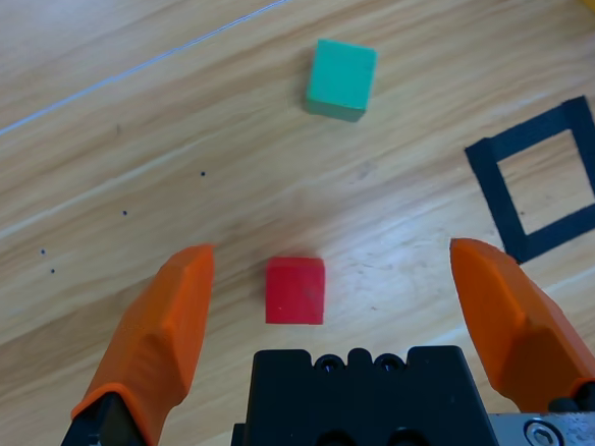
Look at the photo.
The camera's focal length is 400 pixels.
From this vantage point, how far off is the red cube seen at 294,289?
The depth is 26.7 cm.
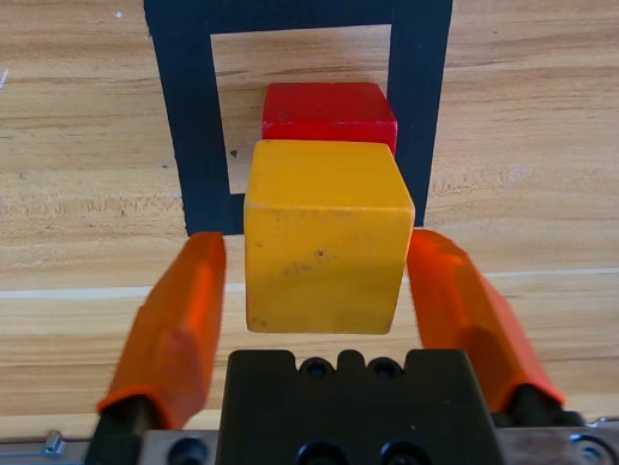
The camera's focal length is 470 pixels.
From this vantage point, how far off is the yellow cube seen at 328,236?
The depth is 10.9 cm.
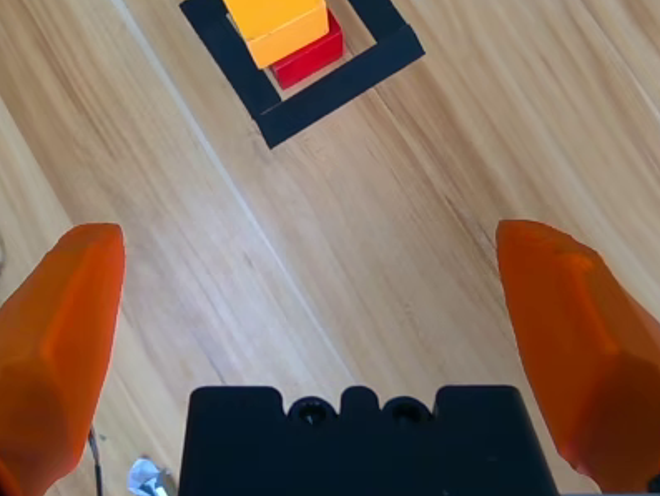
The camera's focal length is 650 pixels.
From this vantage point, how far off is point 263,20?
The depth is 28.4 cm.
